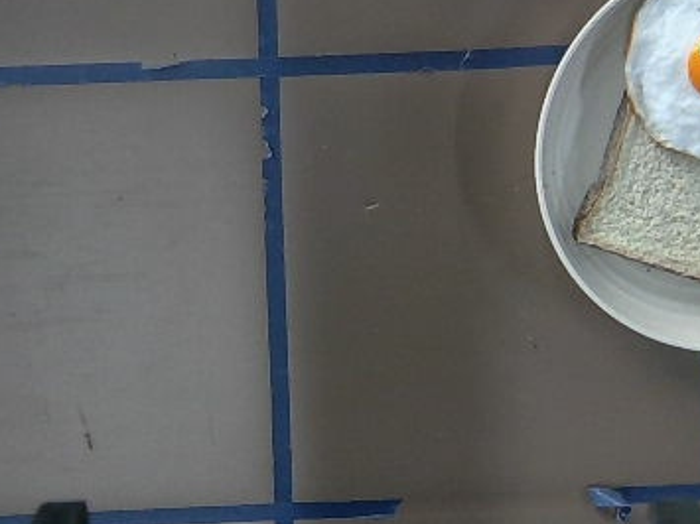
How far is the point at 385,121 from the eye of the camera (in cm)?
46.8

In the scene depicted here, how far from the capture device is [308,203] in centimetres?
47.3

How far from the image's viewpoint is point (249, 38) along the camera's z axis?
454 mm

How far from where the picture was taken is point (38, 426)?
19.11 inches

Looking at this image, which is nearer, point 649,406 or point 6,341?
point 6,341

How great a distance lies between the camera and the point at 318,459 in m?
0.502

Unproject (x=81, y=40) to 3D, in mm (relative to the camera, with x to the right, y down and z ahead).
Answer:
(-135, -112, 447)

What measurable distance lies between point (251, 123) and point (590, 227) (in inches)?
7.02

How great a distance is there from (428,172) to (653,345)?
0.154 metres

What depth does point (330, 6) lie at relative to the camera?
45.4 cm

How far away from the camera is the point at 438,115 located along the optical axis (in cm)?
47.0

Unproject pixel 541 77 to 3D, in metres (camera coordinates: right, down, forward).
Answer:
(0.098, -0.095, 0.470)

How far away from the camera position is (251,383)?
1.608ft

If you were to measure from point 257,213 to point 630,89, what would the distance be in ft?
0.640

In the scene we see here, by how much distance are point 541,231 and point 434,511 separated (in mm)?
163

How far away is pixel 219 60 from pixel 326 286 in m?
0.130

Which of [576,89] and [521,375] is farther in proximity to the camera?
[521,375]

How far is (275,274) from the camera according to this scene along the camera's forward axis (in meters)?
0.480

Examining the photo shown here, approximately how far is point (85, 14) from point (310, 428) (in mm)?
246

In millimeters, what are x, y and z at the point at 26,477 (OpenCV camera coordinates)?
(-174, 116, 490)

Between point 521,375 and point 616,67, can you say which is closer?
point 616,67
